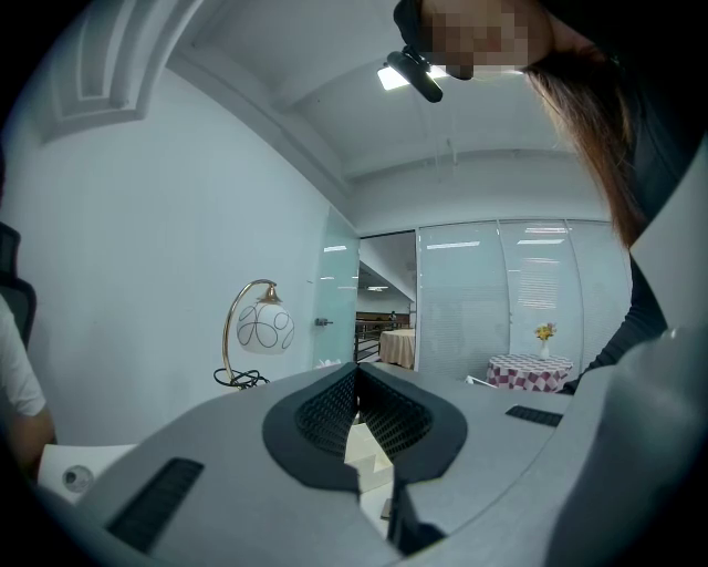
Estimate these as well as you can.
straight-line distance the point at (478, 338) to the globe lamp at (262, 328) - 7 ft
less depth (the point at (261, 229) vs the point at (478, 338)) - the point at (261, 229)
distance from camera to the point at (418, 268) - 7 ft
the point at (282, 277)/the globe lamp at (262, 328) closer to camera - the globe lamp at (262, 328)
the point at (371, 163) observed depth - 7 ft
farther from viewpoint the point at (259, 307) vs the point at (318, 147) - the point at (318, 147)
